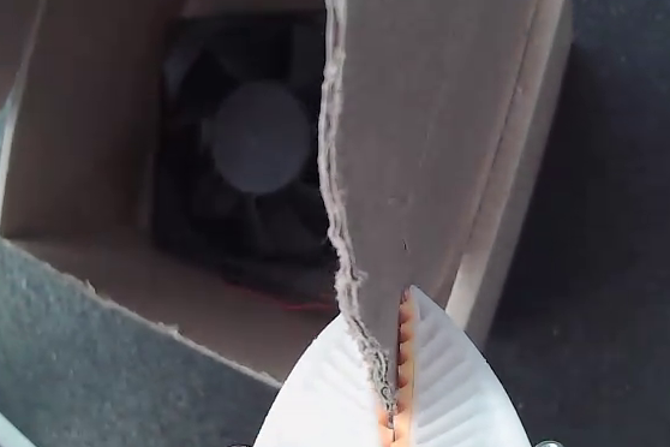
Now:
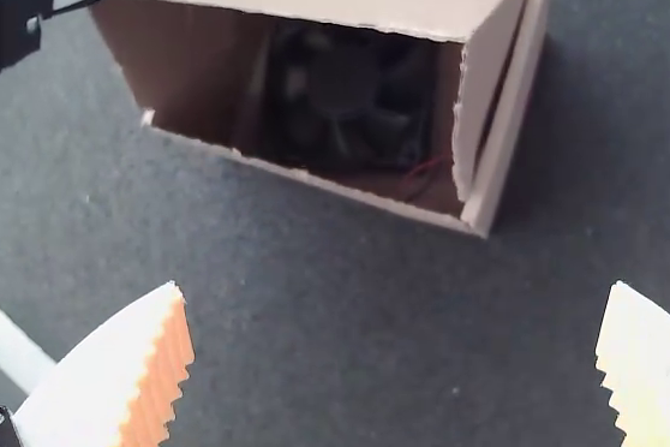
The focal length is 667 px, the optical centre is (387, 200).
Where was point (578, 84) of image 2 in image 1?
[624, 118]
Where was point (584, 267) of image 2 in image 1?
[628, 379]
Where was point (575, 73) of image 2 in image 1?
[620, 100]
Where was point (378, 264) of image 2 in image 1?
hidden
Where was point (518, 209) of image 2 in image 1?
[539, 307]
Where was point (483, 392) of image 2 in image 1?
out of view
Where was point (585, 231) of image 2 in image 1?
[632, 333]
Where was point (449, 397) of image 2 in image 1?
out of view
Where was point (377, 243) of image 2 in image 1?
hidden
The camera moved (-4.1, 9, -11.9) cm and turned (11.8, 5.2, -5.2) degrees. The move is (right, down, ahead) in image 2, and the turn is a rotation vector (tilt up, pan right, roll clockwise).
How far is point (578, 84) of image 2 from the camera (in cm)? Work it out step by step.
In image 1: (624, 118)
Lens distortion: too large to triangulate
Depth ≈ 35.6 cm
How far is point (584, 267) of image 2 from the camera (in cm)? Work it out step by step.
In image 1: (628, 379)
Lens distortion: too large to triangulate
Depth ≈ 34.4 cm
